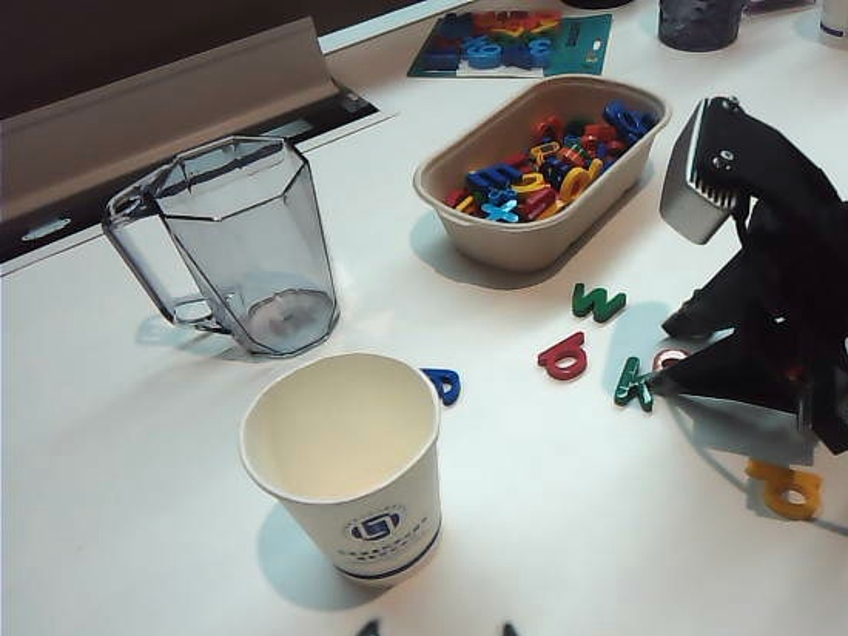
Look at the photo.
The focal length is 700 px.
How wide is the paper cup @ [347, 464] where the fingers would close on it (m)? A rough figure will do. 0.10 m, roughly.
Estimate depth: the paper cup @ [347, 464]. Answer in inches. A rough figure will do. It's 12 in away.
